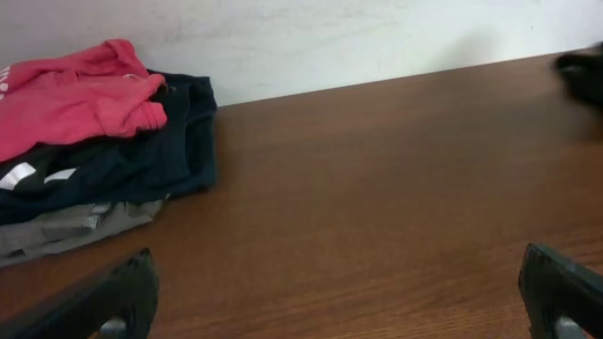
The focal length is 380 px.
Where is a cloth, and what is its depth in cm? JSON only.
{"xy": [76, 226], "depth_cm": 35.0}
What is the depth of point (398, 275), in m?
0.296
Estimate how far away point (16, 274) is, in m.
0.343
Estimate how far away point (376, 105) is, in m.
0.559
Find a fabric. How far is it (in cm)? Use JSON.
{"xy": [60, 101], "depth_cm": 38.0}
